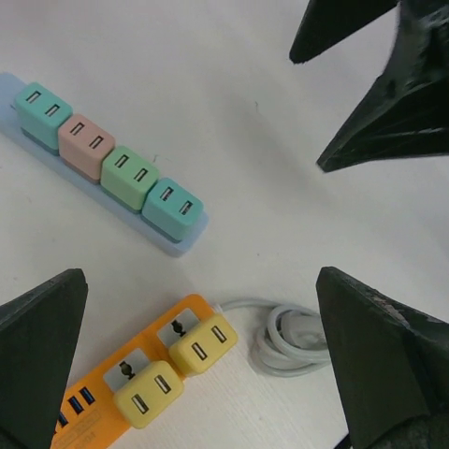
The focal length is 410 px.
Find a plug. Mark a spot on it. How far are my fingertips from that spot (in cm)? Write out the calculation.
Where the fingertips would meet: at (201, 276), depth: about 14.9 cm
Plug: at (152, 390), depth: about 25.3 cm
Ahead = object depth - fingertip depth = 25.3 - 14.9 = 10.4 cm
Right of the fingertips: about -3.2 cm
Down from the fingertips: about 8.5 cm
Distance = sqrt(ahead^2 + right^2 + down^2) = sqrt(10.4^2 + (-3.2)^2 + 8.5^2) = 13.8 cm
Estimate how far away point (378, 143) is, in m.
0.218
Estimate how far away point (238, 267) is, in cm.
37.8
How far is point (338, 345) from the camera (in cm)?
12.6
